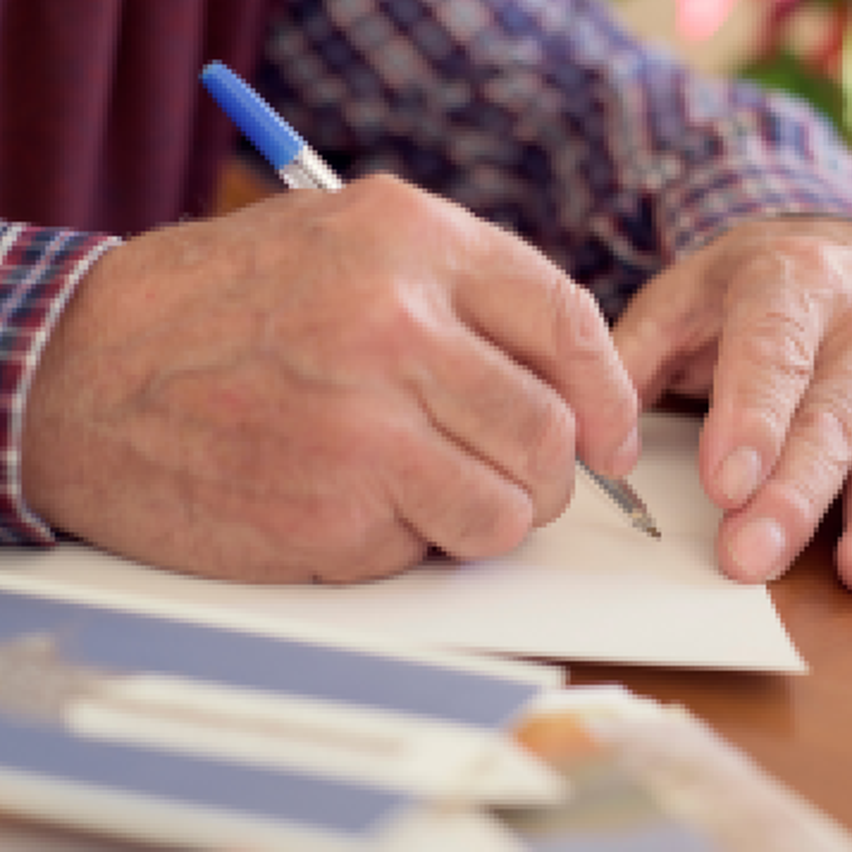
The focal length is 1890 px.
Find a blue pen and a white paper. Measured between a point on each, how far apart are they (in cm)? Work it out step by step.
Blue pen: at (320, 175), depth ≈ 39.5 cm
White paper: at (523, 585), depth ≈ 35.6 cm
Gap in the image plane ≈ 9.2 cm
Depth gap = 39.5 − 35.6 = 3.9 cm
Straight-line distance = √(gap in the image plane² + depth gap²) = √(9.2² + 3.9²) = 10.0 cm
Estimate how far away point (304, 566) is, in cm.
34.8
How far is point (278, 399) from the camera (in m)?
0.345
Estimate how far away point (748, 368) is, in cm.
41.1
